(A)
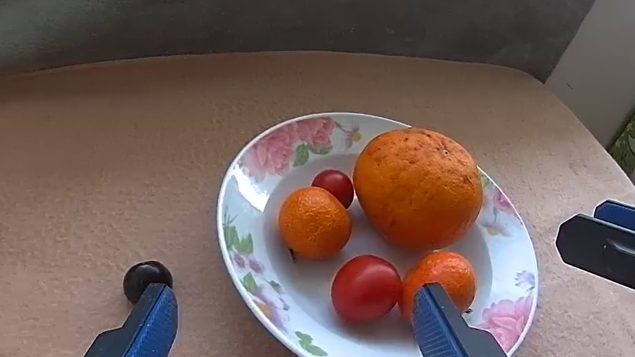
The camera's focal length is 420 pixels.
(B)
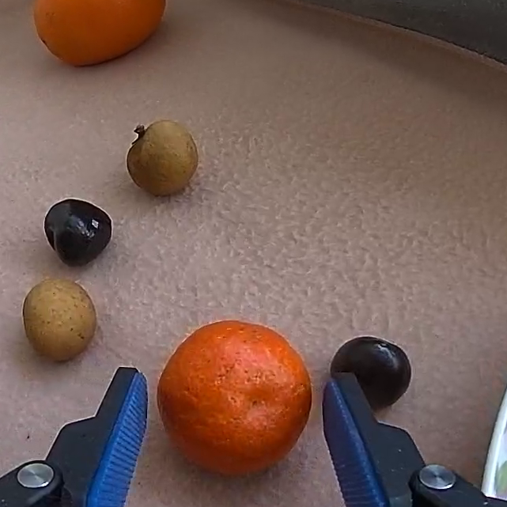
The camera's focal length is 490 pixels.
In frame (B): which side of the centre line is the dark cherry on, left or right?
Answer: Right.
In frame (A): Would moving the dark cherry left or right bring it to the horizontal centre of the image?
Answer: Right.
